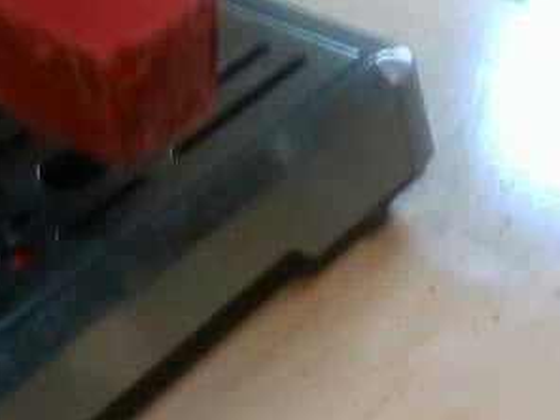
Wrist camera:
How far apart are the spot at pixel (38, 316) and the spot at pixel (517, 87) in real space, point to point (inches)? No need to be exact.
10
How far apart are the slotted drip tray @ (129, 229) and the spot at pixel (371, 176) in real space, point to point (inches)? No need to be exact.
4
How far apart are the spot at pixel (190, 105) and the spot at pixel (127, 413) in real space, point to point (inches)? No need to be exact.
8
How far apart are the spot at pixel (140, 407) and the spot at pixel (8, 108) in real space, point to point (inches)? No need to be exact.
8
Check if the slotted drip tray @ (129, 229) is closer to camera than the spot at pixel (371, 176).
Yes
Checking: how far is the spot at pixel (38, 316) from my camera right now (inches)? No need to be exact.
11
